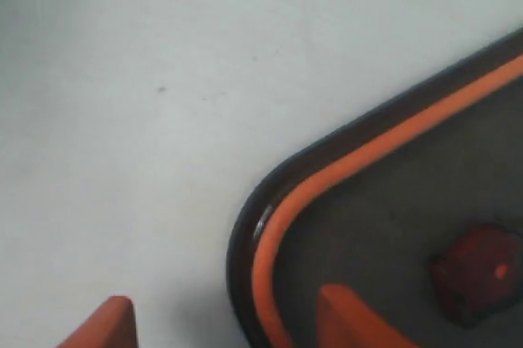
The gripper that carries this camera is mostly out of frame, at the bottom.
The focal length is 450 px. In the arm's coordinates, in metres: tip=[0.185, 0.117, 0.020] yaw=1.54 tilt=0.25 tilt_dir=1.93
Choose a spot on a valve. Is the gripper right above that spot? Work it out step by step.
Valve: pixel (477, 274)
Spot straight below the gripper: (203, 274)
Offset right in the image ≈ 0.104 m
Offset up in the image ≈ -0.006 m
Image right, in the arm's axes = (cos(yaw), sin(yaw)) = (cos(1.54), sin(1.54)) = (0.031, 1.000)
Image up, in the arm's axes = (-sin(yaw), cos(yaw)) = (-1.000, 0.031)
Move = offset right * image right + offset up * image up = 0.104 * (0.031, 1.000) + (-0.006) * (-1.000, 0.031) = (0.009, 0.104) m
New position = tip + move = (0.185, 0.117) + (0.009, 0.104) = (0.194, 0.221) m
Length of the move = sqrt(0.009^2 + 0.104^2) = 0.104 m
Lined up (within 0.02 m)? 0.104 >= 0.02, so no
